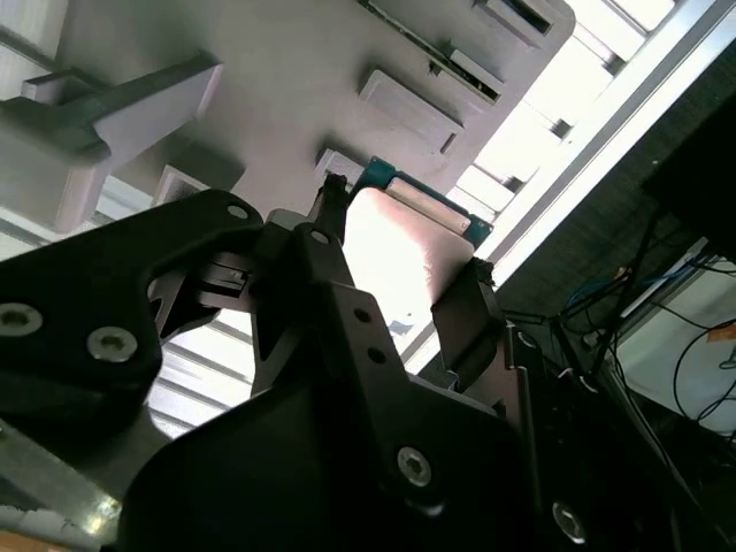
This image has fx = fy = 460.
Need the closer of the surface at (163,179) and the surface at (562,303) to the camera. Tell me briefly.
Going with the surface at (163,179).
What is the distance between the camera and the surface at (498,56)? (Unit: centimetres) Answer in a sentence.
The depth is 23.1 centimeters.
For this image, determine the depth of the surface at (505,89). (Unit: centimetres) Answer in a sentence.
That's 21.9 centimeters.
Compared with the surface at (355,173), is the surface at (665,214) farther from the camera?
Yes
From the camera, how far is the surface at (576,293)? (Unit: centimetres) Tell me briefly.
130.6 centimeters, roughly.
Distance, the surface at (355,173) to the surface at (562,303)? (Unit: centimetres) Tell me briefly.
roughly 124.7 centimeters
